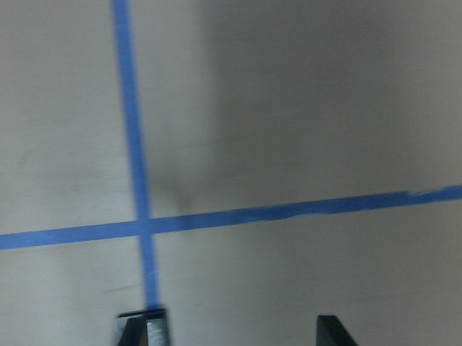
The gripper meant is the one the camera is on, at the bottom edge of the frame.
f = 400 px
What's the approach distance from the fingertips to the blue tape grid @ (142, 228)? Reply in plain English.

Ignoring sideways offset, the blue tape grid @ (142, 228) is ahead of the fingertips along the tool axis by 4.0 inches.

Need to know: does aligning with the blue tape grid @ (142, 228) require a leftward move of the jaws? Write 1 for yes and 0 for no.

1

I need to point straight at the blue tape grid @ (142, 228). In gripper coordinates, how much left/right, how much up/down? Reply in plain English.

The sideways and vertical offset from the gripper's axis to the blue tape grid @ (142, 228) is 2.0 inches to the left and 0.9 inches up.

